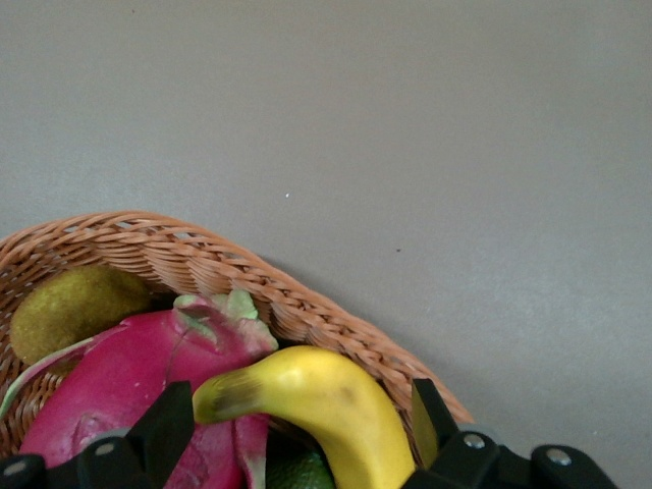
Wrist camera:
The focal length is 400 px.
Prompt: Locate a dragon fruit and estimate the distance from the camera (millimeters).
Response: (x=112, y=378), 163 millimeters

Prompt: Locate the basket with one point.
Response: (x=203, y=256)

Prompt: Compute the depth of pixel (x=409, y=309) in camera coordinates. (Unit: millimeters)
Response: roughly 261 millimeters

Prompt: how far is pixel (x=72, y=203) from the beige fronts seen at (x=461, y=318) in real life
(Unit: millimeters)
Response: I don't see any beige fronts in this image.

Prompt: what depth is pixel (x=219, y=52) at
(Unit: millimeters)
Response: roughly 292 millimeters

